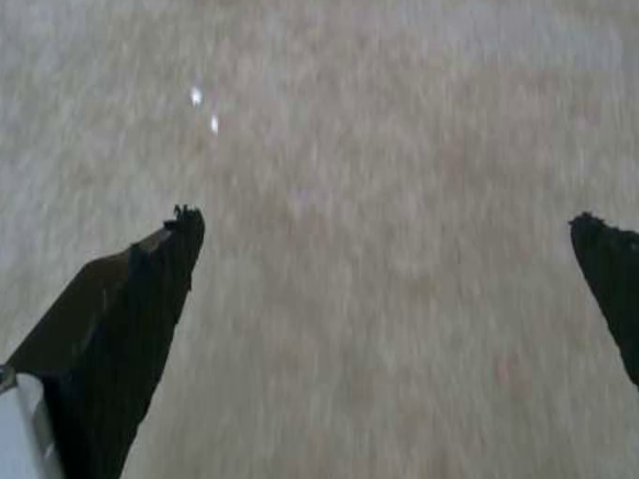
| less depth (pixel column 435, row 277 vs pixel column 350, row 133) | Pixel column 435, row 277 |
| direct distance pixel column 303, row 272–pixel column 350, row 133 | 9.3 cm |
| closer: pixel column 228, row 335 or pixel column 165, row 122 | Pixel column 228, row 335 |
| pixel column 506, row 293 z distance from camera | 29.6 cm |
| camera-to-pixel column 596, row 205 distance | 30.9 cm |
